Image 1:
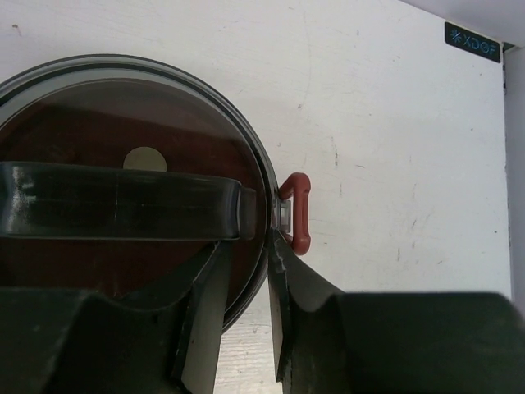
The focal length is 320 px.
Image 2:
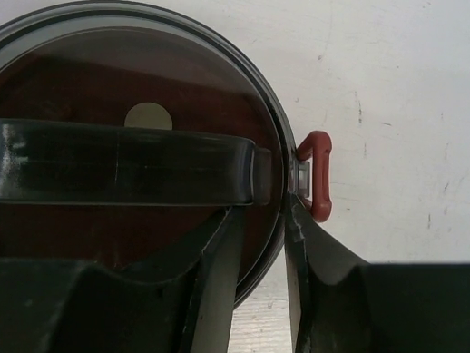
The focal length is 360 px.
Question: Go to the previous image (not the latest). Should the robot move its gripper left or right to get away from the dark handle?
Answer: right

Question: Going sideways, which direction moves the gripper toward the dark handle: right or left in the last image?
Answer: left

